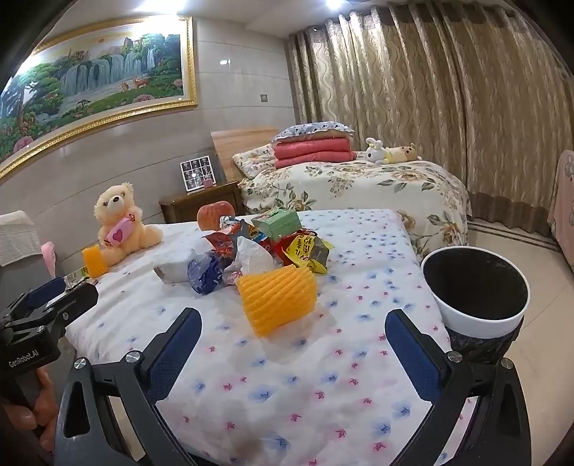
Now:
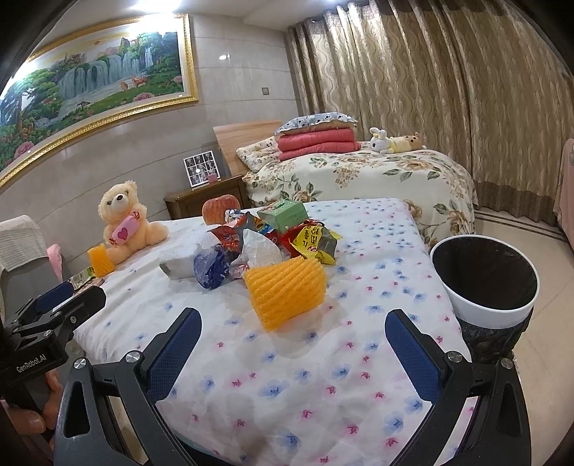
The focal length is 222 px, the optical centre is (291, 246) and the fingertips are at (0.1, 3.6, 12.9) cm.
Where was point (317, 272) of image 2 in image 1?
[308, 281]
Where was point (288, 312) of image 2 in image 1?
[279, 320]
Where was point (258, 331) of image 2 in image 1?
[249, 336]
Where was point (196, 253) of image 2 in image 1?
[190, 258]
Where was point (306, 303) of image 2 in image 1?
[297, 311]
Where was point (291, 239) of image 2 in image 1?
[284, 247]
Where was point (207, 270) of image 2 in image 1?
[201, 275]
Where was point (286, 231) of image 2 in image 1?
[280, 239]
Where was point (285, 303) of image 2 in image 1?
[275, 311]
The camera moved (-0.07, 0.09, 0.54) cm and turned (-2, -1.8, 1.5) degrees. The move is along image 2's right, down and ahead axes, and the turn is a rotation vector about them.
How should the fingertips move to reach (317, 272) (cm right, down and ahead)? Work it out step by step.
In image 1: (308, 281)
Lens distortion: small
With the camera's turn undone = (308, 281) rotated by (2, 1.8, -1.5) degrees = (316, 273)
Shift in x = 316 - 317 = -1 px, too small to triangulate
Estimated depth ≈ 21.2 cm
Right of the camera = (x - centre x) * depth / focal length = (317 - 291) * 21.2 / 222 = 2.5 cm
Down from the camera = (y - centre y) * depth / focal length = (272 - 246) * 21.2 / 222 = 2.5 cm
Offset = (right, down, depth) - fingertips = (2.5, 2.5, 21.2) - (0.1, 3.6, 12.9) = (2.4, -1.1, 8.3) cm
Between the fingers? no
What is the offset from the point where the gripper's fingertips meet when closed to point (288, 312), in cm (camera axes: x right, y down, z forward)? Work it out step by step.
In image 1: (279, 320)
Lens distortion: small
With the camera's turn undone = (279, 320) rotated by (2, 1.8, -1.5) degrees = (288, 312)
Shift in x = 288 - 288 = 0 px, too small to triangulate
Estimated depth ≈ 19.4 cm
Right of the camera ≈ -0.3 cm
Down from the camera ≈ 6.0 cm
Offset = (right, down, depth) - fingertips = (-0.3, 6.0, 19.4) - (0.1, 3.6, 12.9) = (-0.4, 2.4, 6.5) cm
Between the fingers? no
